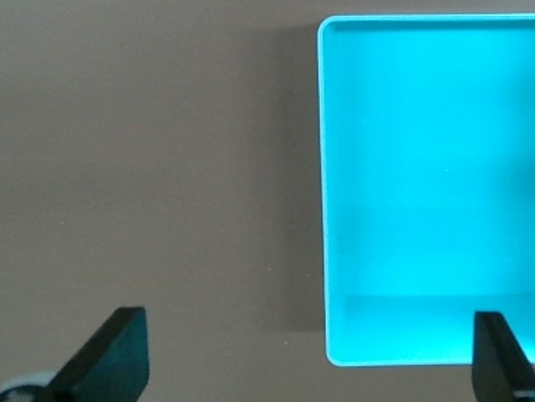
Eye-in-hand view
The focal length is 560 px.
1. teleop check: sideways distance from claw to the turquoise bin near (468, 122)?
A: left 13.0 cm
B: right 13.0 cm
B: right 13.0 cm
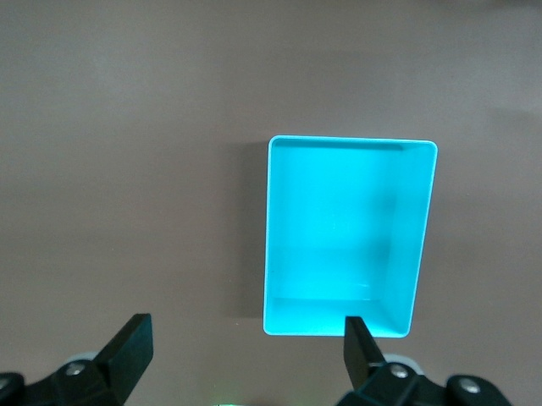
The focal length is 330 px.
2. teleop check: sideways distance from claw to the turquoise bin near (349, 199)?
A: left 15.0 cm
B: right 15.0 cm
B: right 15.0 cm
